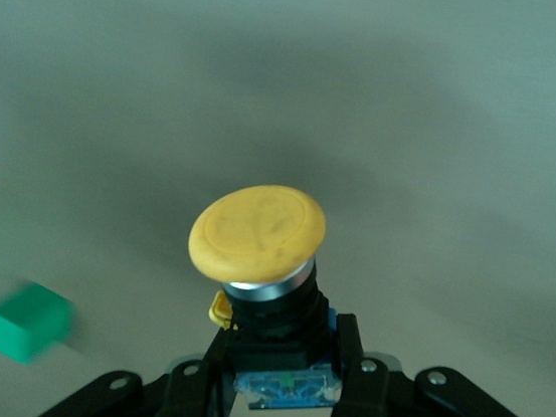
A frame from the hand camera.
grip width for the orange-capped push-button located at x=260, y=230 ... 4.0 centimeters
